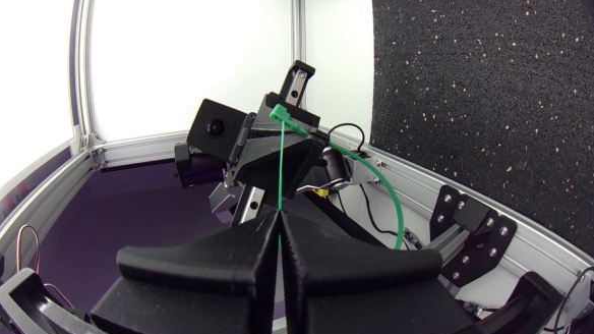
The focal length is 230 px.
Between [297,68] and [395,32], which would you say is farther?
[395,32]

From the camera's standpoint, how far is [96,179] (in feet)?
7.055

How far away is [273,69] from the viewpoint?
0.746 meters

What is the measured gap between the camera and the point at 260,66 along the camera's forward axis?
72.4 cm

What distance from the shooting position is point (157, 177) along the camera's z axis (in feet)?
8.284

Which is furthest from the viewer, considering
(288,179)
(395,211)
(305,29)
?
(305,29)

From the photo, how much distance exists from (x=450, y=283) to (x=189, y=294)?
1.519 feet

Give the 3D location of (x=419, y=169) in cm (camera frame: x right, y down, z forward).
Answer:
(23.1, 0.7, 39.2)

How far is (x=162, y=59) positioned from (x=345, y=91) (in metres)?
0.566

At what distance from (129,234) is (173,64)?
191.4cm

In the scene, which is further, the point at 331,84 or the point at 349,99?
the point at 331,84

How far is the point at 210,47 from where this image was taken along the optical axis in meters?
0.631

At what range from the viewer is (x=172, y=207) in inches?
87.83

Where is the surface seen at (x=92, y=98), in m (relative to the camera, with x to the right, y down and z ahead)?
(-0.657, -0.213, 0.500)

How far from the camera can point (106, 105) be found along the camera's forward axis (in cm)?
53.5

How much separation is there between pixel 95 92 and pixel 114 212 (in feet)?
6.994

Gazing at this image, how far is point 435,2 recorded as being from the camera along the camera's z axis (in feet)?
0.893

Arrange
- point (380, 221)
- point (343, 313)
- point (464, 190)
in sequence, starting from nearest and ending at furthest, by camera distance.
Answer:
point (343, 313) → point (464, 190) → point (380, 221)

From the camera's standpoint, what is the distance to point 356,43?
1.655 ft

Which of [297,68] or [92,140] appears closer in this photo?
[297,68]

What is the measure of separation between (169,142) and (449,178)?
28.64 inches

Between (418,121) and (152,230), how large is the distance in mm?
2269

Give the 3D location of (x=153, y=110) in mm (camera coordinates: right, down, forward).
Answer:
(-456, -176, 618)
